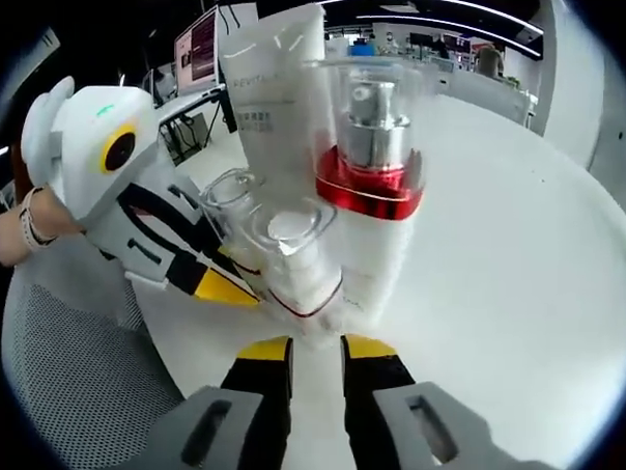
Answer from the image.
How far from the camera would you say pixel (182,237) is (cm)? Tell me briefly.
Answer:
Somewhere near 14.1 cm.
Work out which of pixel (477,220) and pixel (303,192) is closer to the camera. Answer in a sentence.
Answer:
The nearer one is pixel (303,192).
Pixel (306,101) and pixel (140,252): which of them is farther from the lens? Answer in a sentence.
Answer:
It would be pixel (140,252).
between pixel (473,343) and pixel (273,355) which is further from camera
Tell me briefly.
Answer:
Probably pixel (473,343).
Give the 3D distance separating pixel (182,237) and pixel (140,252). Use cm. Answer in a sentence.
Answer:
It's about 4.0 cm.
